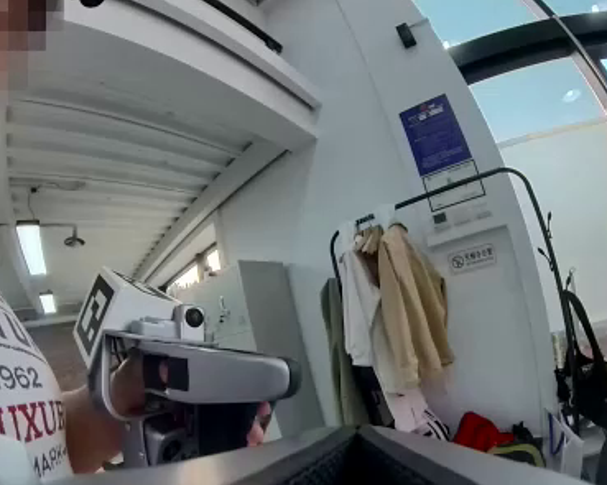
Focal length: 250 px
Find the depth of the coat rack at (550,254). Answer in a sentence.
From where the picture was taken, the coat rack at (550,254) is about 72.3 centimeters away.
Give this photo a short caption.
Handheld gripper device near hanging clothes
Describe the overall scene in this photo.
This is a tilted, wide-angle view of a bright indoor space with white walls and tall windows. On the left, a person in a white top with printed lettering holds a grey device with a small camera and a black-and-white marker. Jackets hang from a black rail on the right, with bags and other items below and a blue poster on the wall behind.
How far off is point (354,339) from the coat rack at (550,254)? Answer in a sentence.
The distance of the coat rack at (550,254) from point (354,339) is about 93.0 centimeters.
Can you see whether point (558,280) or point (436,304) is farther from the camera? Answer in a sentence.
When point (558,280) and point (436,304) are compared by camera distance, the farther is point (436,304).
